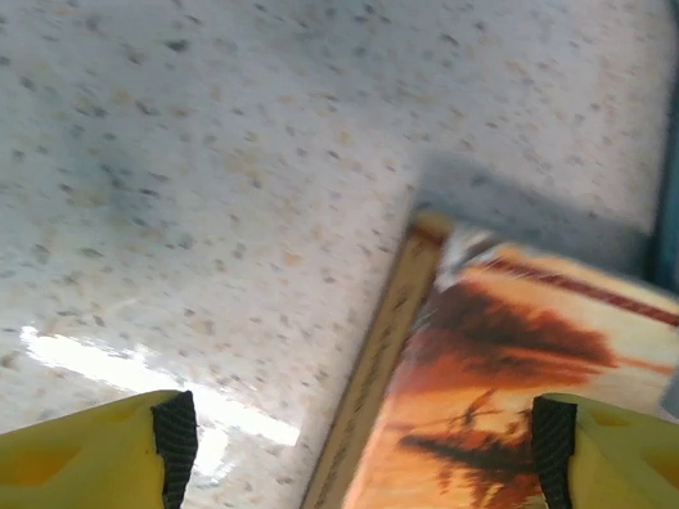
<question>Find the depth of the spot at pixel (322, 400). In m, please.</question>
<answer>Roughly 0.157 m.</answer>
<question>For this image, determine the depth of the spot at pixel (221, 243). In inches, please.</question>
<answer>Around 5.1 in.</answer>
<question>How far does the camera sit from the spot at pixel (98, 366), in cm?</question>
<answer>Roughly 12.7 cm from the viewpoint.</answer>
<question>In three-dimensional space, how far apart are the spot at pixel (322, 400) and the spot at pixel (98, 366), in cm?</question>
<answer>Roughly 6.5 cm.</answer>
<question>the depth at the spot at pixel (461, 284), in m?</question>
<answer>Roughly 0.136 m.</answer>
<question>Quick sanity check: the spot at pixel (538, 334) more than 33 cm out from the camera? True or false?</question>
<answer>False.</answer>
